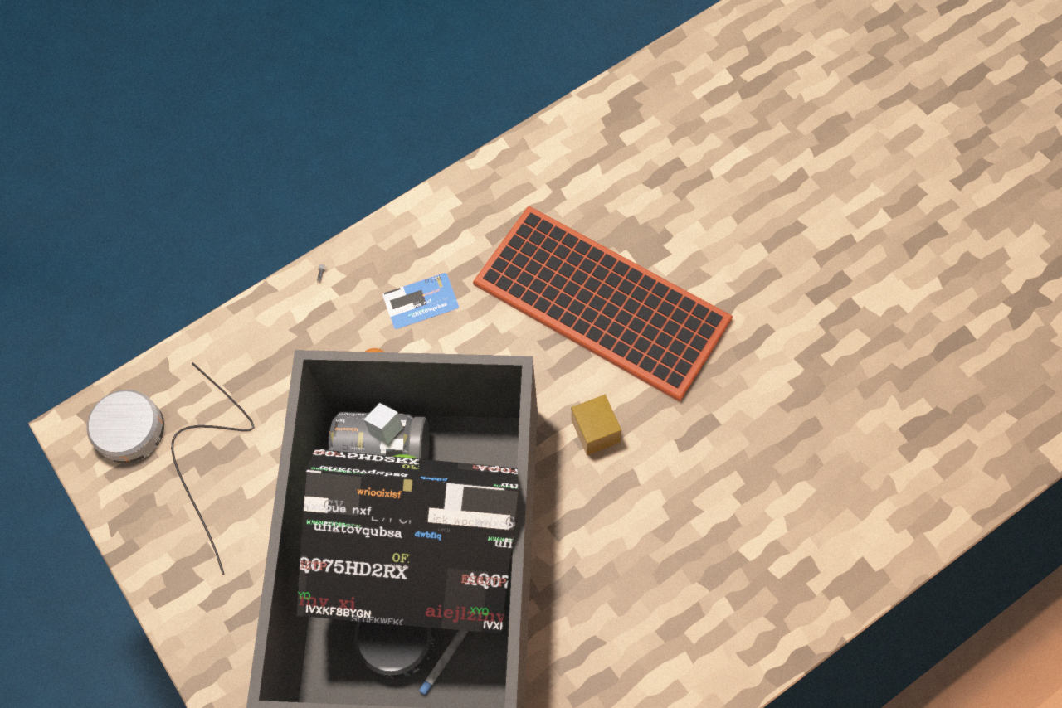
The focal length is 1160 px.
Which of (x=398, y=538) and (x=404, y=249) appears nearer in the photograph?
(x=398, y=538)

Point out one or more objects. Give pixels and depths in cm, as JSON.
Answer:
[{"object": "box", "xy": [406, 540], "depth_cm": 115.8}, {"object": "can", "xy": [125, 426], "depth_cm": 138.6}]

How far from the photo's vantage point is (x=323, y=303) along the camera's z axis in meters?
1.480

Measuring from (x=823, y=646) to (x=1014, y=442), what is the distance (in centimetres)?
34.1

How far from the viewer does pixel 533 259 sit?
1.478 metres

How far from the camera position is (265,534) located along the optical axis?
1.363 m

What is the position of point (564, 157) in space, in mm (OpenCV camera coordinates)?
(45, -262, 1552)

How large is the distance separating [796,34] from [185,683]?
3.782ft

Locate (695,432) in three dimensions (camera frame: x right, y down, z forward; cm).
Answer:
(19.7, 9.4, 139.4)

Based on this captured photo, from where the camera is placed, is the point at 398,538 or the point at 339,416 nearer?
the point at 398,538

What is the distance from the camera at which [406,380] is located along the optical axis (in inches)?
51.45

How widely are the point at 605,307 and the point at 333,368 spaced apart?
356mm

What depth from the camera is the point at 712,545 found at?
1.339m

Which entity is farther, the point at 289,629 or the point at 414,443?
the point at 414,443

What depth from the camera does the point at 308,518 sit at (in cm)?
114.8

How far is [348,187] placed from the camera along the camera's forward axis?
2.521m

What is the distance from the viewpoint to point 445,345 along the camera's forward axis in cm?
145.1

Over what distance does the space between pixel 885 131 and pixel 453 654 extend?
2.888ft
